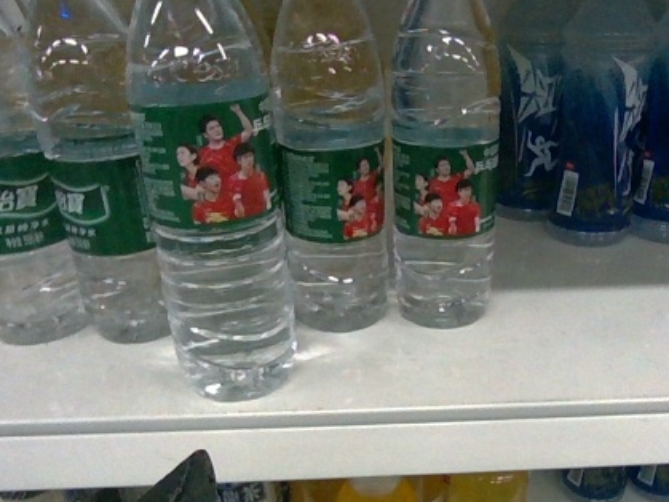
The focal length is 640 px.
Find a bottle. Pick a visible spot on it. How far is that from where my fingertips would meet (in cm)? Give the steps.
Where the fingertips would meet: at (474, 468), depth: about 10.1 cm
Bottle: at (197, 75), depth: about 26.1 cm
Forward = object depth - fingertip depth = 26.1 - 10.1 = 16.0 cm
Right of the fingertips: about -10.0 cm
Down from the fingertips: about -12.6 cm
Total distance = sqrt(forward^2 + right^2 + down^2) = sqrt(16.0^2 + (-10.0)^2 + (-12.6)^2) = 22.7 cm
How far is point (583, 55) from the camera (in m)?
0.462
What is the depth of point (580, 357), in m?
0.377
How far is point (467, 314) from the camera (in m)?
0.407
